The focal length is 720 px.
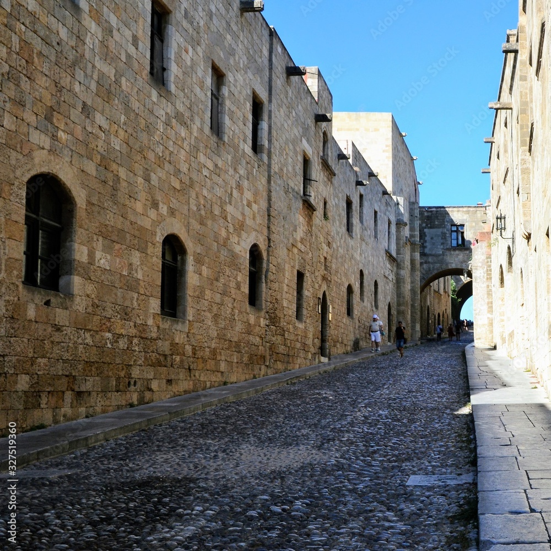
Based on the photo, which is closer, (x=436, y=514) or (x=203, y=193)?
(x=436, y=514)

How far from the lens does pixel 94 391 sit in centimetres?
884

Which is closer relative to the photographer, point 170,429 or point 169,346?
point 170,429

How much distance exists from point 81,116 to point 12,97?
1301mm

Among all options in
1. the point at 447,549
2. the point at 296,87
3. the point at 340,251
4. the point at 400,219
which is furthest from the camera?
the point at 400,219

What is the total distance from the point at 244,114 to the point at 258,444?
29.6 ft

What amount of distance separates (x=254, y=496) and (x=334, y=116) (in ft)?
106

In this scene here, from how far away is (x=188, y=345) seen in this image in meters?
11.6

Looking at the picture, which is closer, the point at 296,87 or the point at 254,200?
the point at 254,200

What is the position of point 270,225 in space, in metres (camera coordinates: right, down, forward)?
(-0.12, -1.11, 16.05)

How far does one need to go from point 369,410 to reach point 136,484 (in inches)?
185

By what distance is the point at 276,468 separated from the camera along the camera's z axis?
615 centimetres

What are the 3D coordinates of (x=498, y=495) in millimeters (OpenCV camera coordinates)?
(1413, 1389, 4547)

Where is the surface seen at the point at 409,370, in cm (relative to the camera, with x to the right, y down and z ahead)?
(304, 215, 1628)

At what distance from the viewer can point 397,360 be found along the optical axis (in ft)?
66.4

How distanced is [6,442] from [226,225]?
287 inches

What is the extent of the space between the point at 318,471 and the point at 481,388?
5683 millimetres

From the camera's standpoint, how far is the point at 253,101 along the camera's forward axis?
1578cm

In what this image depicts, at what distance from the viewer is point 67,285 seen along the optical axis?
333 inches

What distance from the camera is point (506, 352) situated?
20.4 meters

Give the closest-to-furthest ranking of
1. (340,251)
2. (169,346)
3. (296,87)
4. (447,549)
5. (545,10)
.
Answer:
(447,549), (545,10), (169,346), (296,87), (340,251)

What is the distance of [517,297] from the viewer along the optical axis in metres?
16.5

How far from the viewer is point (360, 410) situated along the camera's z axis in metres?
9.62
